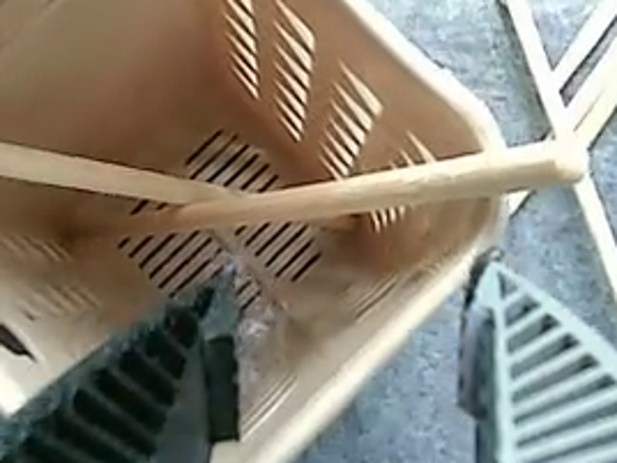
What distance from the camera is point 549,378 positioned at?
10.8 centimetres

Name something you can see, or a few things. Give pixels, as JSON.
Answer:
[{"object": "basket", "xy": [263, 47]}]

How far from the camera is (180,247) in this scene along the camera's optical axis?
0.925 feet

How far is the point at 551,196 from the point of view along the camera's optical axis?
29.6 cm

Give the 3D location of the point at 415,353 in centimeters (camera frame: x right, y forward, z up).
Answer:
(3.0, 29.3, -3.4)

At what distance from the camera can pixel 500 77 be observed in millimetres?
300

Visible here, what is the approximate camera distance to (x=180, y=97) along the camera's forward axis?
261 mm

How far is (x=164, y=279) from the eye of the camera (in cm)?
28.1

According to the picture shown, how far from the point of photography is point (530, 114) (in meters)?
0.299

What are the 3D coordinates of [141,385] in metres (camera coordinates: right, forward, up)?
(-0.018, 0.114, -0.017)

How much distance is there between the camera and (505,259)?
29.5cm
